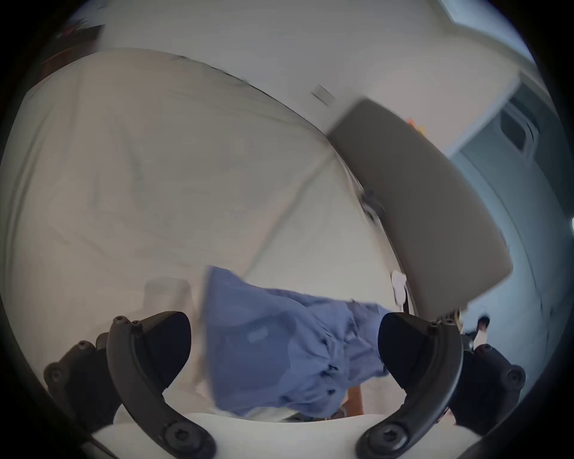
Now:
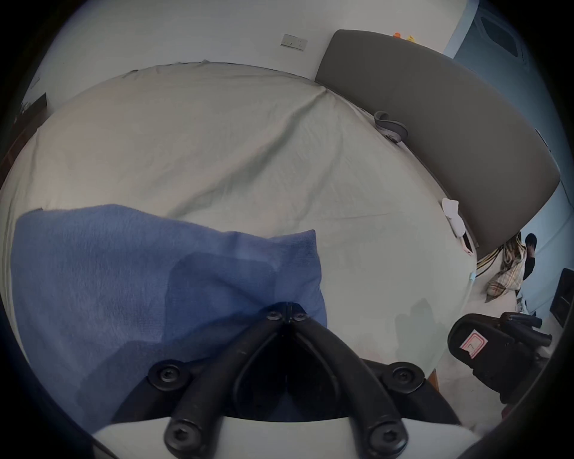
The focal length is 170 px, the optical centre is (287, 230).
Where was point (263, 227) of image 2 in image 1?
[274, 265]
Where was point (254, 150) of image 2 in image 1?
[275, 210]
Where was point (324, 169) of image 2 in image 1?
[313, 235]
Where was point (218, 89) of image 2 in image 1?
[256, 132]
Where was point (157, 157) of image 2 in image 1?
[213, 190]
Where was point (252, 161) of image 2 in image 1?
[273, 219]
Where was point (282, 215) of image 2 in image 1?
[284, 261]
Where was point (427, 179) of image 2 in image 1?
[386, 253]
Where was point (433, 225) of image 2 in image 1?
[377, 289]
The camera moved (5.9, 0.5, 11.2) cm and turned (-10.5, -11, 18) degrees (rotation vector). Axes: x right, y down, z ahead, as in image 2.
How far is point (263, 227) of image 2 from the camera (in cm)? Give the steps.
Same point in image 1: (274, 265)
Lens distortion: small
With the camera's turn undone = (274, 265) rotated by (10.5, 11, -18) degrees = (313, 231)
Disparity in x = 313 - 263 = 50 px
Pixels from centre = 313 - 287 = 26 px
Depth = (focal length * move right - pixels from centre * move ahead) / disparity = (170 * 5.9 - 26 * 11.2) / 50 = (1003 - 291.2) / 50 = 711.8 / 50 = 14.2 cm
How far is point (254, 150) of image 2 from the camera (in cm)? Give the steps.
Same point in image 1: (275, 210)
Lens distortion: too large to triangulate
Depth by eye: about 19.7 cm
